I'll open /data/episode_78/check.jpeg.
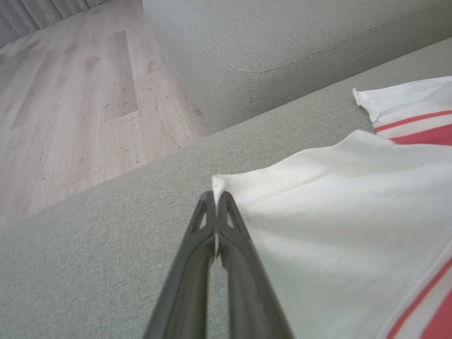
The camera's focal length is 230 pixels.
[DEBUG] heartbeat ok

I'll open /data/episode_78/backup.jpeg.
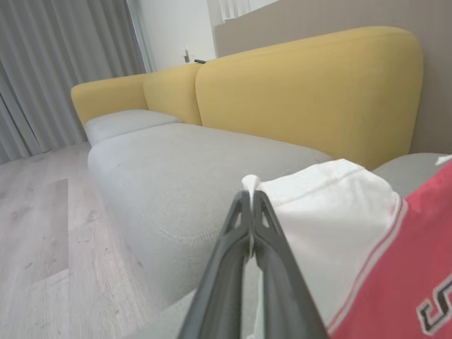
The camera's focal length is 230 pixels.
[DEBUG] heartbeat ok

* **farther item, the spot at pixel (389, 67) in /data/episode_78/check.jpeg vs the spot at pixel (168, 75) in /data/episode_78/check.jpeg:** spot at pixel (168, 75) in /data/episode_78/check.jpeg
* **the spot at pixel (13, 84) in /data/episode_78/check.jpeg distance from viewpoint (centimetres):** 157
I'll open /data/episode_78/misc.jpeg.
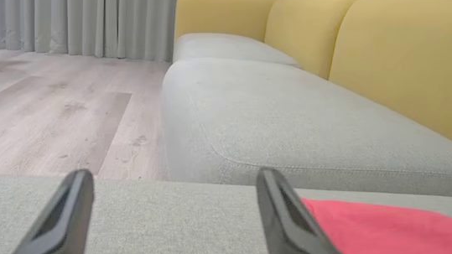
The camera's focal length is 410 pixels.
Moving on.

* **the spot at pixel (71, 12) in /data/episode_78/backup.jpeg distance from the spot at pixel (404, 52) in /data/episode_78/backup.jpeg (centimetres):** 329
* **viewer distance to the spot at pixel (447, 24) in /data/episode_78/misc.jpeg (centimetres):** 105
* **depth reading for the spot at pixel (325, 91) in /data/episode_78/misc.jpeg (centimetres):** 115
